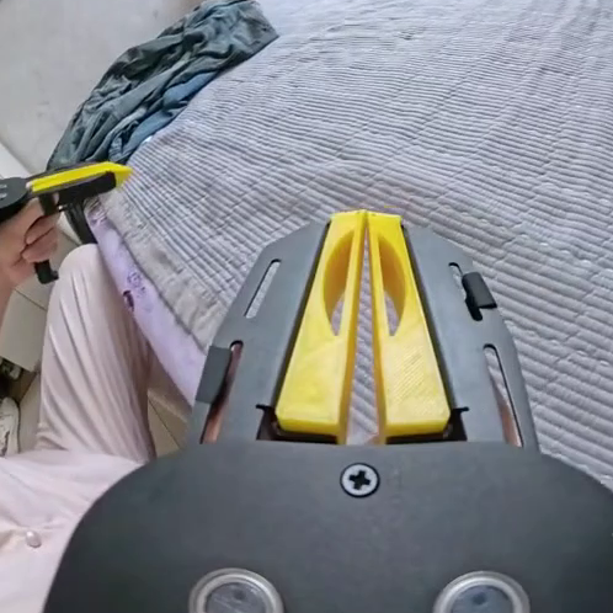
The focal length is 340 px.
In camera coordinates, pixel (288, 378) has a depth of 74mm.
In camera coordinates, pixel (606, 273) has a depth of 176mm.
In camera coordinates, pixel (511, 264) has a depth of 214mm.
